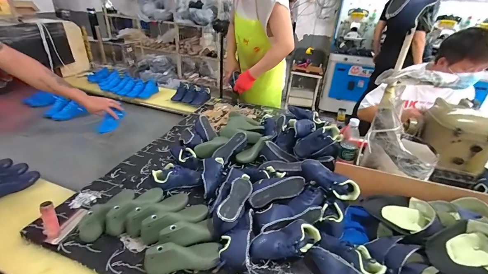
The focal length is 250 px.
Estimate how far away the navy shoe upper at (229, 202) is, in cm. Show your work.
Edges: (243, 172), (216, 235)
Real size ≈ 21.1 cm
Size in pixels = √((243 − 216)² + (235 − 172)²) = 69 px
Distance from the camera = focal length × real size ÷ size in pixels = 250 × 21.1 ÷ 69 = 76.4 cm
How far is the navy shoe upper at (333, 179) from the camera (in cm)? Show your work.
Edges: (301, 164), (358, 197)
Real size ≈ 21.6 cm
Size in pixels = √((358 − 301)² + (197 − 164)²) = 66 px
Distance from the camera = focal length × real size ÷ size in pixels = 250 × 21.6 ÷ 66 = 81.8 cm
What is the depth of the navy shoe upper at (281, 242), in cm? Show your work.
Edges: (250, 256), (319, 231)
Real size ≈ 19.6 cm
Size in pixels = √((319 − 250)² + (256 − 231)²) = 73 px
Distance from the camera = focal length × real size ÷ size in pixels = 250 × 19.6 ÷ 73 = 67.1 cm
